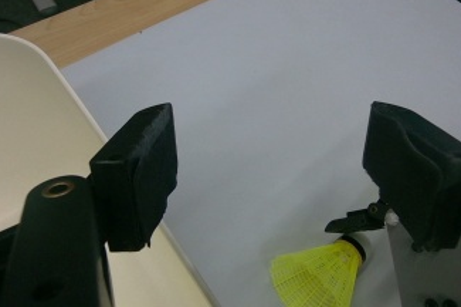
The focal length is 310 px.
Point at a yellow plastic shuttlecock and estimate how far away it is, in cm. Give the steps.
Location: (312, 273)
Edge pixels: (271, 272), (356, 272)
Apparent size = 356 − 271 = 85 px
Actual size ≈ 6.5 cm
Depth = focal length × actual size ÷ apparent size = 310 × 6.5 ÷ 85 = 23.7 cm
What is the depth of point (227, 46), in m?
0.360
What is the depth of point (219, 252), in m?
0.252
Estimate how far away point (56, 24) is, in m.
0.371
